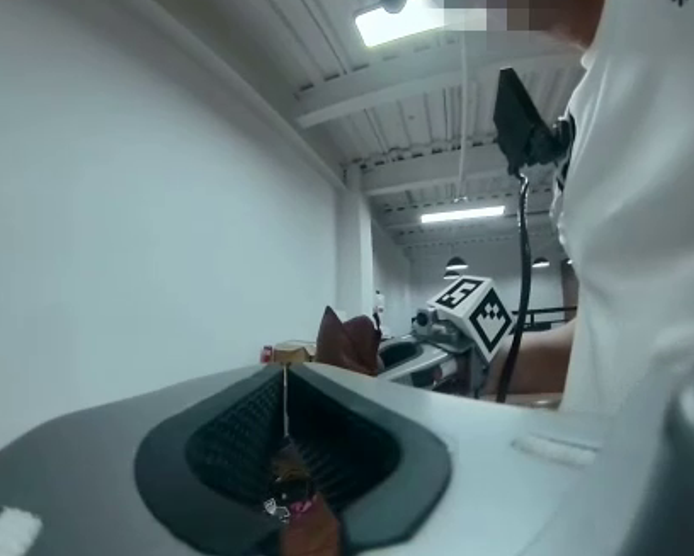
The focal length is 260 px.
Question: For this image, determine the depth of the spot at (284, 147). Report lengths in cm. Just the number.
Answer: 178.2

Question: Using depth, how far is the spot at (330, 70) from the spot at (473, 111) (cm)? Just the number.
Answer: 131.0

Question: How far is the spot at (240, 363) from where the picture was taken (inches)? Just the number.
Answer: 52.1

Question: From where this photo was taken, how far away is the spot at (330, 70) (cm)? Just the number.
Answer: 142.2

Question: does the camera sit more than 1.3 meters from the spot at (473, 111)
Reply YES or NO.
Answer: YES

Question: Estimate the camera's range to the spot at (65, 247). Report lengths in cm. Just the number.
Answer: 52.1

